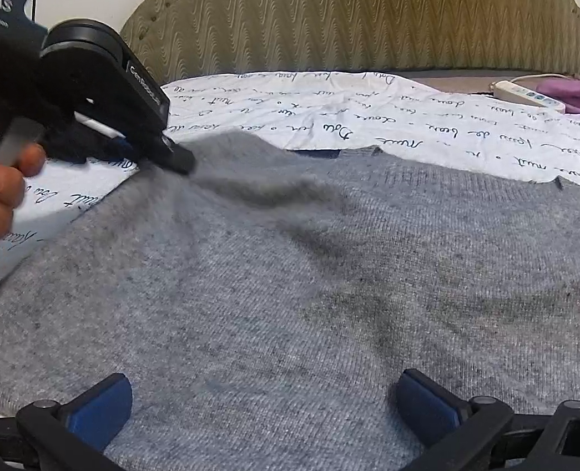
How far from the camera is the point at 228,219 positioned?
231 millimetres

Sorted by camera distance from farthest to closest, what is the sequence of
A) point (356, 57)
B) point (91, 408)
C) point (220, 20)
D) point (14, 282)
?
point (356, 57), point (220, 20), point (14, 282), point (91, 408)

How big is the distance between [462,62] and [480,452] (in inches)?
53.11

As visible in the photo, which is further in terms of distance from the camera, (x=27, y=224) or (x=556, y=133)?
(x=556, y=133)

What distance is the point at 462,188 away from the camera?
0.225 meters

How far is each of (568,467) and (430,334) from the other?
0.098 metres

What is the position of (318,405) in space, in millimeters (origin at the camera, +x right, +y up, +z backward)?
(10, -57, -132)

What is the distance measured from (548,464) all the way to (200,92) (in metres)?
0.668

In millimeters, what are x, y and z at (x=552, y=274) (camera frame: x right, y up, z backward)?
(115, -14, -154)

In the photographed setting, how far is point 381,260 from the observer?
174mm

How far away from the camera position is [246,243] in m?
0.213

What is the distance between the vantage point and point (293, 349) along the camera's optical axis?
0.156 metres

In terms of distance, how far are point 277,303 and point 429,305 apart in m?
0.065

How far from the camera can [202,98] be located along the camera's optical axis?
0.598m

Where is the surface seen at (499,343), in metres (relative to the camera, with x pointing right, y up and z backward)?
(0.082, -0.040, -0.143)

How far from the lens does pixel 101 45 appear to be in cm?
15.5

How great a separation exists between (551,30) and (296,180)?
166.2 centimetres

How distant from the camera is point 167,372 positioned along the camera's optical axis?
0.145 metres

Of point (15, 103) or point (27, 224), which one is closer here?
point (15, 103)

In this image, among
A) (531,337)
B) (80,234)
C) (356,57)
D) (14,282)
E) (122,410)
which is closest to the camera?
(122,410)

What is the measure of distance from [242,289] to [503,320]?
11.5 centimetres

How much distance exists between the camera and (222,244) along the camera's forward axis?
21.4 cm
